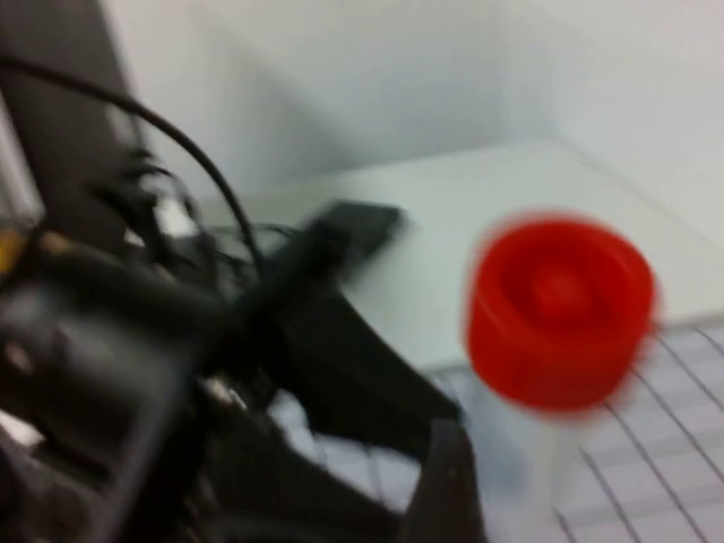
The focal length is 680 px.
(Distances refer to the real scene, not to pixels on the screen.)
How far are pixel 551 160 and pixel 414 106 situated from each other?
0.297 meters

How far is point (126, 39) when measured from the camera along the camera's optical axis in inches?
44.81

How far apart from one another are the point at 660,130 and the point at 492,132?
501 millimetres

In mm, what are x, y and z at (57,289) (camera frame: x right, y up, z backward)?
(-87, -2, -202)

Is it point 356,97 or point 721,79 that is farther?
point 356,97

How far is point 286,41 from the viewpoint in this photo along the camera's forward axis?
3.856 feet

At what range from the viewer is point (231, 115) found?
1.228m

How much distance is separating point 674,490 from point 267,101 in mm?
959

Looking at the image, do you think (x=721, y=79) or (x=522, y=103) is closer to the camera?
(x=721, y=79)

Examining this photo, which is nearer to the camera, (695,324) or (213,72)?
(695,324)

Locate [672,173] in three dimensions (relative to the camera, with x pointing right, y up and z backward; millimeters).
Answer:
(385, 131, -833)

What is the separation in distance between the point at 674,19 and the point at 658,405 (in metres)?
0.459

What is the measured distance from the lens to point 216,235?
0.997 metres

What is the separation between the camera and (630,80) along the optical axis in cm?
88.0

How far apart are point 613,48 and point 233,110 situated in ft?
2.100

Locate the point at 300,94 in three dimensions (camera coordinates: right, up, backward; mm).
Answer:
(-95, 335, -1226)

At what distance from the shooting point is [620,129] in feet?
3.062

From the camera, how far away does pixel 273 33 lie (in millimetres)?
1165

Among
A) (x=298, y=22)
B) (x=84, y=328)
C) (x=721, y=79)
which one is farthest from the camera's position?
(x=298, y=22)

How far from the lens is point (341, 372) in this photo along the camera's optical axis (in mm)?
194

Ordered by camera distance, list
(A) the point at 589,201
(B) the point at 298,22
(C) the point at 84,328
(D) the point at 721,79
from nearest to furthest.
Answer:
(C) the point at 84,328
(D) the point at 721,79
(A) the point at 589,201
(B) the point at 298,22

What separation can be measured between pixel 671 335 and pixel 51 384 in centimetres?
57.3

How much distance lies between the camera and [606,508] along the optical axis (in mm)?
466
